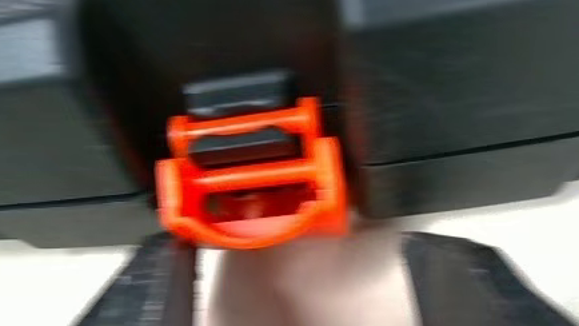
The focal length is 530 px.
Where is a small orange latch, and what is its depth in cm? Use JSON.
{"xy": [251, 174], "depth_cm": 9.0}
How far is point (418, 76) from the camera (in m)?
0.075
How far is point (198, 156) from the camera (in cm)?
8.9
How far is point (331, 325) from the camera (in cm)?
11.3
